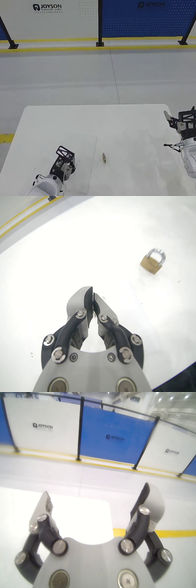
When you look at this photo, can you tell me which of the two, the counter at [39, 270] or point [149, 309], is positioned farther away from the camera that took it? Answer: The counter at [39, 270].
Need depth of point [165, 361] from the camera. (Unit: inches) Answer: Approximately 6.8 inches.
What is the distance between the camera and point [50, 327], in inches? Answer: Approximately 8.6 inches.
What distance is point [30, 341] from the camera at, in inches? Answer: Approximately 8.6 inches.
